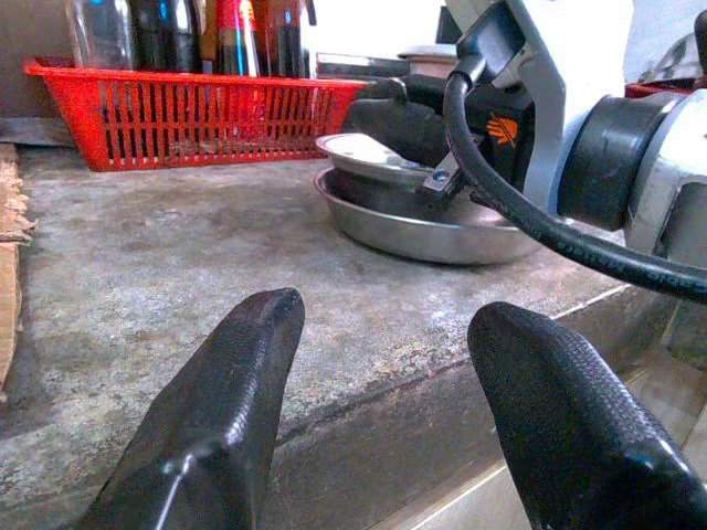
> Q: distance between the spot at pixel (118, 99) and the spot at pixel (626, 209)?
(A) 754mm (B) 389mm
(B) 389mm
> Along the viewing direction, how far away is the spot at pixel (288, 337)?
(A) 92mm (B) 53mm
(A) 92mm
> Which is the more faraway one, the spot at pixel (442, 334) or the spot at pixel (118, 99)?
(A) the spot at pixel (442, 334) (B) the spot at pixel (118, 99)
(B) the spot at pixel (118, 99)
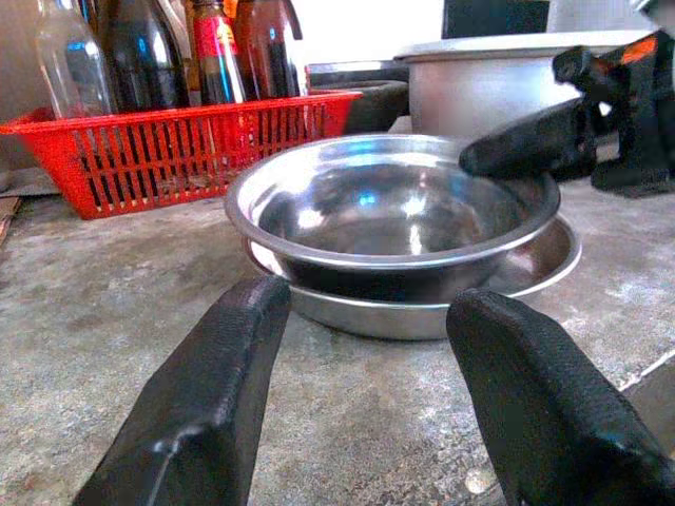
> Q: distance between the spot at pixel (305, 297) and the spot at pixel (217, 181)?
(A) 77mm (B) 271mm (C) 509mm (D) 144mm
(B) 271mm
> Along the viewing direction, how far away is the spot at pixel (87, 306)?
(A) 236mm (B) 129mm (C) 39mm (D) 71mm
(A) 236mm
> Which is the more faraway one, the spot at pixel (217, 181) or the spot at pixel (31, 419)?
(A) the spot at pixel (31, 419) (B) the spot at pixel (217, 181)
(B) the spot at pixel (217, 181)
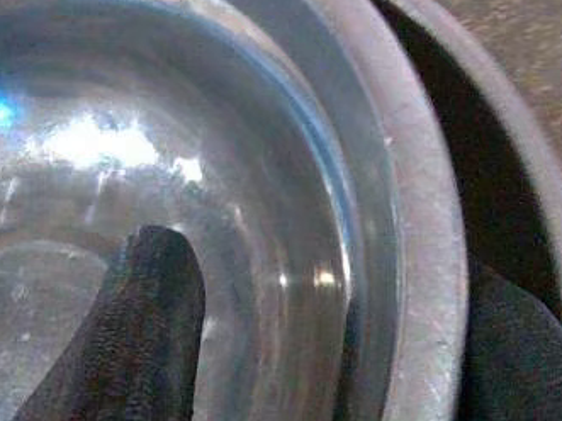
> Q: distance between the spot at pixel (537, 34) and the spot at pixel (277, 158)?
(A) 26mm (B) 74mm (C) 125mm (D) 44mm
(B) 74mm
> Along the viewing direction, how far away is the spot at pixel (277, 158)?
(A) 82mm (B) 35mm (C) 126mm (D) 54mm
(C) 126mm
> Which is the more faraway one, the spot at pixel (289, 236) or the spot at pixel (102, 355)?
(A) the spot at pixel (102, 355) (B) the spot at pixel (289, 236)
(B) the spot at pixel (289, 236)
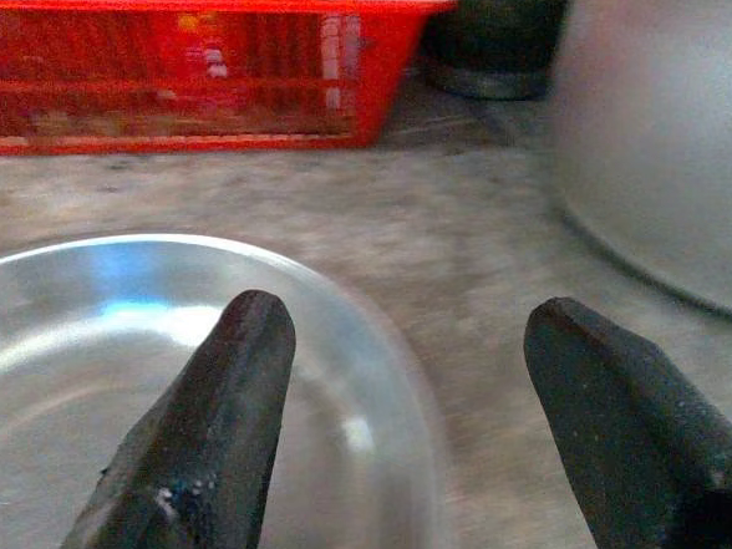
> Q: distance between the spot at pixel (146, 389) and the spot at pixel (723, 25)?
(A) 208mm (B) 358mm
(A) 208mm
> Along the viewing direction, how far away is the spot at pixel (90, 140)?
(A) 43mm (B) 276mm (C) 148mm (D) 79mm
(B) 276mm
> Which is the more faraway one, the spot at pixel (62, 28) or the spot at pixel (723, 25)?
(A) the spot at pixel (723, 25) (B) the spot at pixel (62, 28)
(B) the spot at pixel (62, 28)
